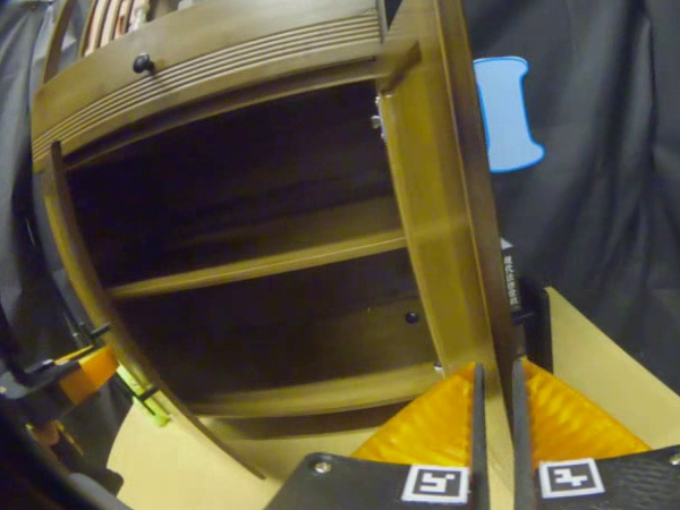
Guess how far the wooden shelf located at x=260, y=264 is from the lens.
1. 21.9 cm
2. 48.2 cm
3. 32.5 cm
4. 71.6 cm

2

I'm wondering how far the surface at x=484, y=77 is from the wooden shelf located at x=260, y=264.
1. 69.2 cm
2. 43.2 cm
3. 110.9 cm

1

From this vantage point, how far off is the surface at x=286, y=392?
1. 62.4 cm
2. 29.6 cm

1

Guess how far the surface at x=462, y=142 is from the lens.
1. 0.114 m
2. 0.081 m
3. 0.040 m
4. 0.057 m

1

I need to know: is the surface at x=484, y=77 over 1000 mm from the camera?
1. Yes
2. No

2

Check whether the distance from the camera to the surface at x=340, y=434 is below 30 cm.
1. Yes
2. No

2

